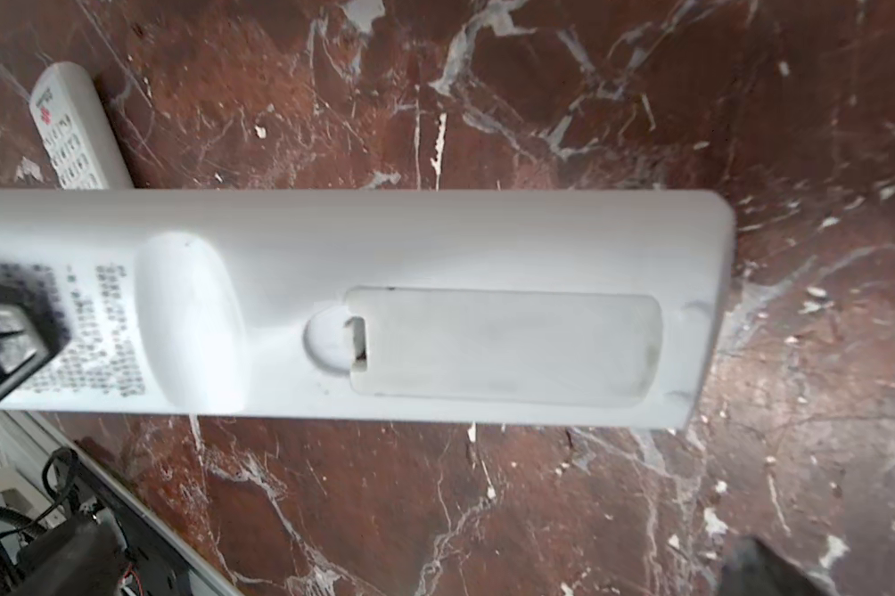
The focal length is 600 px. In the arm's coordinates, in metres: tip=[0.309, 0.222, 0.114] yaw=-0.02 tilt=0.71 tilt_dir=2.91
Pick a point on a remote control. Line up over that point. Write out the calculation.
Remote control: at (316, 298)
Spot straight below the gripper: (638, 310)
Gap right in the picture ≈ -0.032 m
Gap up in the picture ≈ 0.027 m
Picture right, in the arm's axes = (cos(yaw), sin(yaw)) = (cos(-0.02), sin(-0.02)) = (1.000, -0.020)
Picture up, in the arm's axes = (-sin(yaw), cos(yaw)) = (0.020, 1.000)
Move = gap right × picture right + gap up × picture up = -0.032 × (1.000, -0.020) + 0.027 × (0.020, 1.000) = (-0.031, 0.028) m
Target = tip + move = (0.309, 0.222) + (-0.031, 0.028) = (0.278, 0.250) m
Length of the move = √((-0.031)² + 0.028²) = 0.042 m
Lined up before moving (within 0.02 m)? 0.042 ≥ 0.02, so no
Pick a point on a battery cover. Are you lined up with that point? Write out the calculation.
Battery cover: at (501, 345)
Spot straight below the gripper: (638, 310)
Gap right in the picture ≈ -0.001 m
Gap up in the picture ≈ 0.022 m (measured in the arm's xy plane; from this camera angle, the point appears below the landing spot)
Picture right, in the arm's axes = (cos(yaw), sin(yaw)) = (cos(-0.02), sin(-0.02)) = (1.000, -0.020)
Picture up, in the arm's axes = (-sin(yaw), cos(yaw)) = (0.020, 1.000)
Move = gap right × picture right + gap up × picture up = -0.001 × (1.000, -0.020) + 0.022 × (0.020, 1.000) = (-0.001, 0.022) m
Target = tip + move = (0.309, 0.222) + (-0.001, 0.022) = (0.308, 0.244) m
Length of the move = √((-0.001)² + 0.022²) = 0.022 m
Lined up (within 0.02 m)? 0.022 ≥ 0.02, so no
